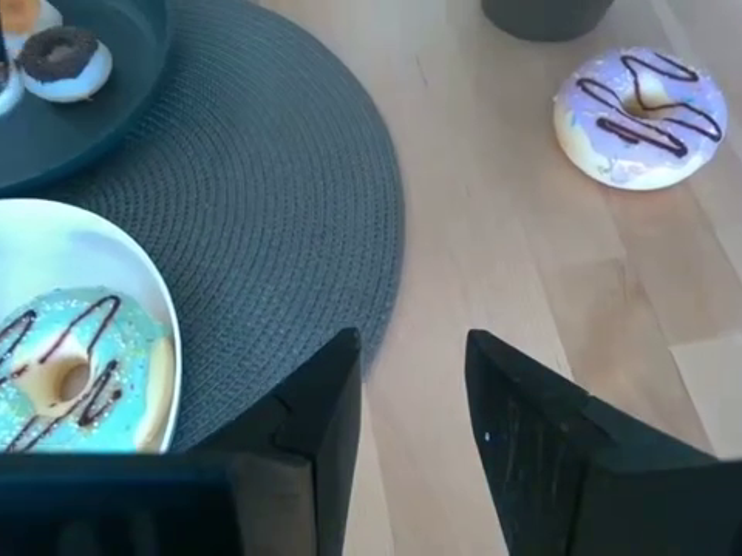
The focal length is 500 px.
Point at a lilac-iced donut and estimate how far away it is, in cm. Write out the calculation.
Pixel: (640, 113)
Edges: (564, 83), (712, 157)
Span in the image = sqrt((712 - 564)**2 + (157 - 83)**2) = 165 px
Physical span ~ 8.1 cm
Distance = focal length * physical span / span in the image = 500 * 8.1 / 165 = 24.5 cm
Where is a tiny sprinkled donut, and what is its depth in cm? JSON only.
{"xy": [84, 326], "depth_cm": 21.0}
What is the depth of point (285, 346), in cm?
23.8
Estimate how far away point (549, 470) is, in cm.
6.7
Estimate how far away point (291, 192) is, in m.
0.273
